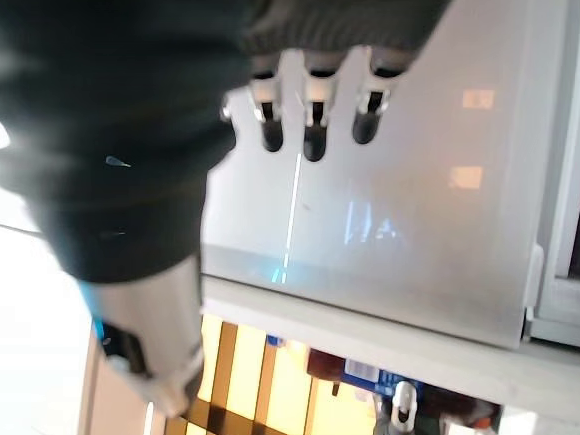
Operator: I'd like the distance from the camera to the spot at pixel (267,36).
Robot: ~70 millimeters
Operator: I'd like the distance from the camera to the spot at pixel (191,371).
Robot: ~101 millimeters
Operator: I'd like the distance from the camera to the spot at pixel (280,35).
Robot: ~70 millimeters
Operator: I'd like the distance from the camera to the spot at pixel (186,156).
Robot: ~63 millimeters
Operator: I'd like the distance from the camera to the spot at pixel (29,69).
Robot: ~46 millimeters
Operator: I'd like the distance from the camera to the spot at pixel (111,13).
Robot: ~44 millimeters
